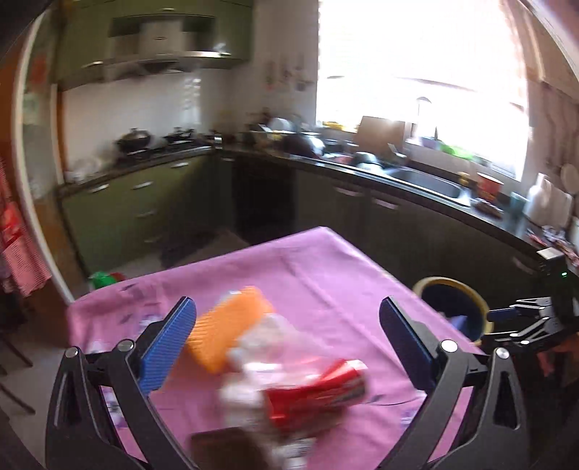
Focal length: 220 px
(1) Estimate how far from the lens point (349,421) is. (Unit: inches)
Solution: Around 7.3 in.
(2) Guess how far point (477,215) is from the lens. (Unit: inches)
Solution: Around 21.0 in.
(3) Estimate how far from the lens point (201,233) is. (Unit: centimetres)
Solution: Around 179.2 cm.
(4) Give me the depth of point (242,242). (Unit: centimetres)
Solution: Around 175.2 cm.
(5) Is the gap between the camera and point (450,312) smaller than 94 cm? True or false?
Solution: True.
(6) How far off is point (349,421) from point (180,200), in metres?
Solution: Around 1.712 m.
